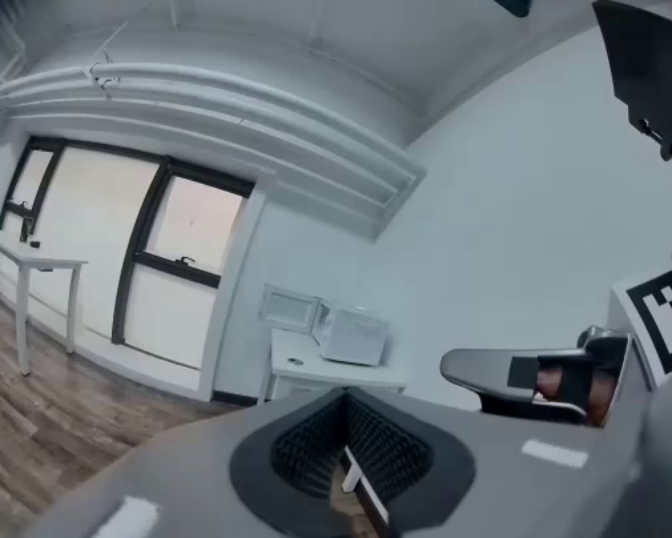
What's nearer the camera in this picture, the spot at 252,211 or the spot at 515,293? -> The spot at 515,293 is nearer the lens.
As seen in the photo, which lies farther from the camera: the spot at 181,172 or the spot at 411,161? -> The spot at 181,172 is deeper.
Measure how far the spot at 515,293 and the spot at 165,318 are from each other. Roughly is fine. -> Looks like 2.2 m.
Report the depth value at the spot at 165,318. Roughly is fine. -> Approximately 1.4 m.
